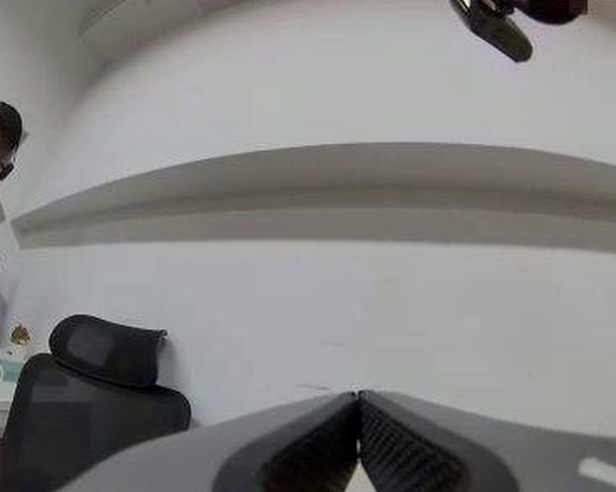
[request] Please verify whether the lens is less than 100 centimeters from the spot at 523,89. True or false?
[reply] True.
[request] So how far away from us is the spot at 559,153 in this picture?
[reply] About 35.6 centimeters from the camera.
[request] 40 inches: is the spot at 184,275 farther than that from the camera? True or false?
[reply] False.
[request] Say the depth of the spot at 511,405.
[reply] It's 34.3 centimeters away.
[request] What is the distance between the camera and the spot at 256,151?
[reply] Close to 57.0 centimeters.
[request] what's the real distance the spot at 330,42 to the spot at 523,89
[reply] They're about 60.6 centimeters apart.
